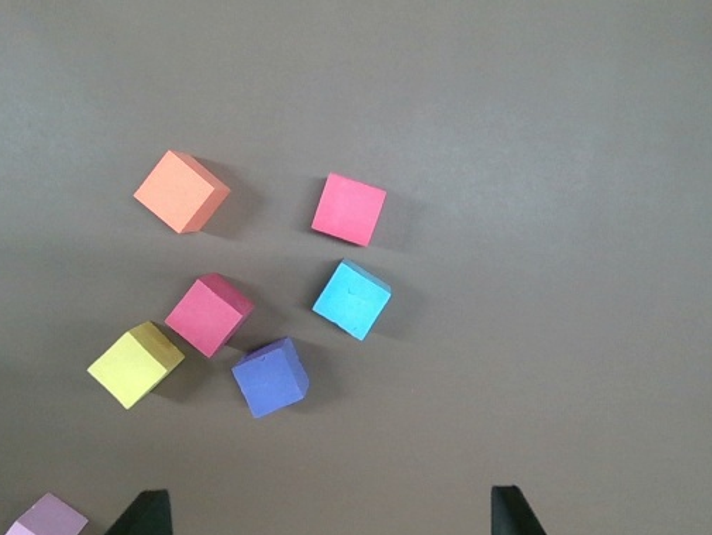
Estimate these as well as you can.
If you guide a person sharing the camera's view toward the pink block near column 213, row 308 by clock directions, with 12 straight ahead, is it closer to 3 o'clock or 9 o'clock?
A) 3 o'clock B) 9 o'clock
B
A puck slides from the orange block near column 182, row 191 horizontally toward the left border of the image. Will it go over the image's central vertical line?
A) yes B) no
B
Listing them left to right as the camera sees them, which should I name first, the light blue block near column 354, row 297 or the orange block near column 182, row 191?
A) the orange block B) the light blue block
A
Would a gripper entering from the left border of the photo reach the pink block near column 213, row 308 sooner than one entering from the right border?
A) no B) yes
B
